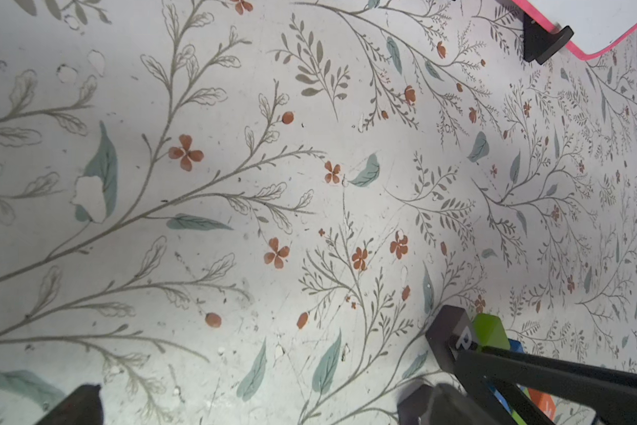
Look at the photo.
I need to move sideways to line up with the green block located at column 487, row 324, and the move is 15 cm to the right.
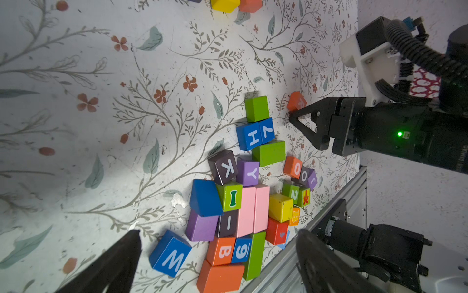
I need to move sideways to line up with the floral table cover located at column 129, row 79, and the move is 9 cm to the left.
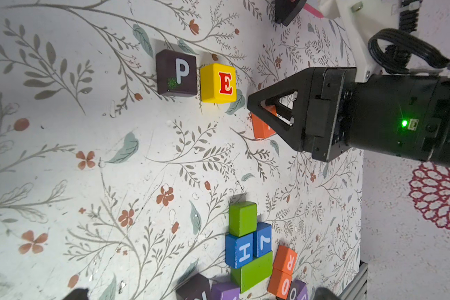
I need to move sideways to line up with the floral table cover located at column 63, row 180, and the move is 10 cm to the left.
